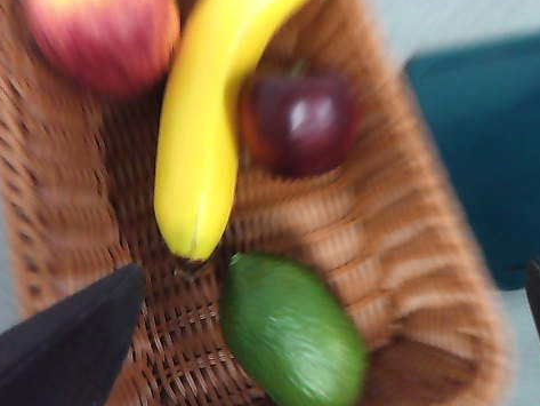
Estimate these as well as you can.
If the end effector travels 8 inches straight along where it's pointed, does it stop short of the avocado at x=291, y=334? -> no
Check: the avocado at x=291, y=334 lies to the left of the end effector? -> yes
